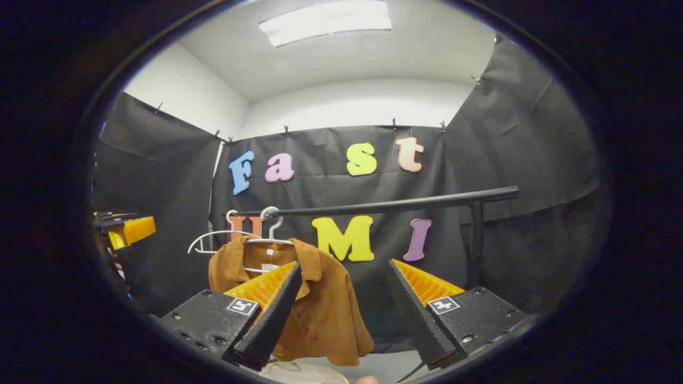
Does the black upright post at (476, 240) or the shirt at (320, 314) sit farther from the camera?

The shirt.

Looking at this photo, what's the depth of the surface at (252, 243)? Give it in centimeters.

Estimated at 38.2 cm.

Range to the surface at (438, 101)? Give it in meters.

Around 1.716 m.

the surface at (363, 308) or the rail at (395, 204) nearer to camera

The rail at (395, 204) sits closer.

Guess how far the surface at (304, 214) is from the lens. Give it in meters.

Estimated at 0.335 m.

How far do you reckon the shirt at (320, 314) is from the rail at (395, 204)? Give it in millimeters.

They're about 395 mm apart.

